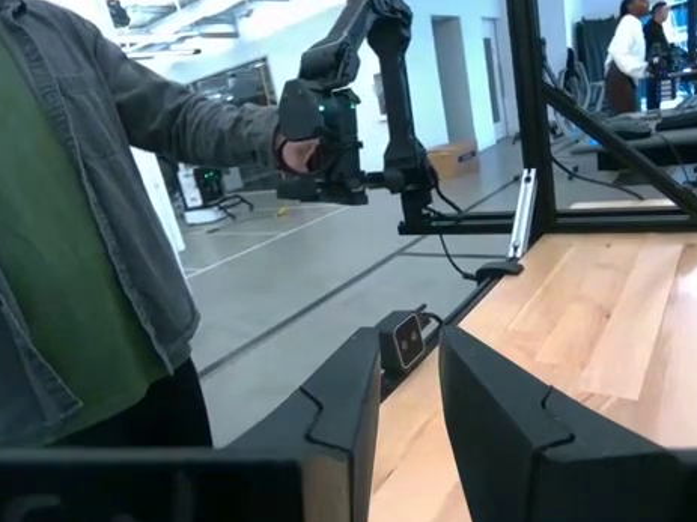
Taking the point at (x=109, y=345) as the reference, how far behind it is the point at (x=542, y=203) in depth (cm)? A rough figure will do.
approx. 22 cm
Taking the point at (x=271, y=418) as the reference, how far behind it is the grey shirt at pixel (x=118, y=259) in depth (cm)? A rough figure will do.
approx. 49 cm
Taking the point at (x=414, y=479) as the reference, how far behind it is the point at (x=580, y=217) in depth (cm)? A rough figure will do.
approx. 43 cm
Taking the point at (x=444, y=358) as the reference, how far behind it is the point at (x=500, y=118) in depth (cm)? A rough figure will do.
approx. 503 cm
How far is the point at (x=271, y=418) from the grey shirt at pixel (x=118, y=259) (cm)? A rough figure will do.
approx. 55 cm
